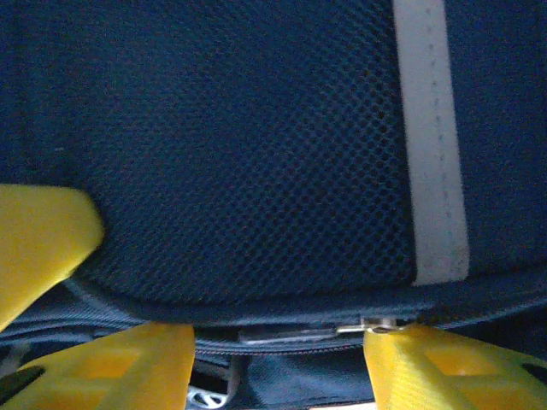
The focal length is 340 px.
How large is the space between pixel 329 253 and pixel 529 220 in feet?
0.15

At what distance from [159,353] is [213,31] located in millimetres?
78

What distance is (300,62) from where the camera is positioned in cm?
8.0

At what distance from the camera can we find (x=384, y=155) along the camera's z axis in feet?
0.24

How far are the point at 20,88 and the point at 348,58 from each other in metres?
0.09

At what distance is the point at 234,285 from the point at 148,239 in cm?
2.5

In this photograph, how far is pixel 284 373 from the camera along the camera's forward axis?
123mm

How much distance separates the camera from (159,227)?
3.32 inches

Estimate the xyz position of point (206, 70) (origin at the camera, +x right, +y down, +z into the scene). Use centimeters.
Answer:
(-1.7, -3.5, 8.5)

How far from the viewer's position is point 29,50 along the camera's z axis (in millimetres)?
90

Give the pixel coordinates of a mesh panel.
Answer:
(239,128)

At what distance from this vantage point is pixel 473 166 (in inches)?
2.83

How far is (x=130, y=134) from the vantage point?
8.6 centimetres

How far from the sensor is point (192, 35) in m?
0.09

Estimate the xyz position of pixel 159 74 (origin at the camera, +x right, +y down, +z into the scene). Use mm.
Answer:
(-30, -35, 86)
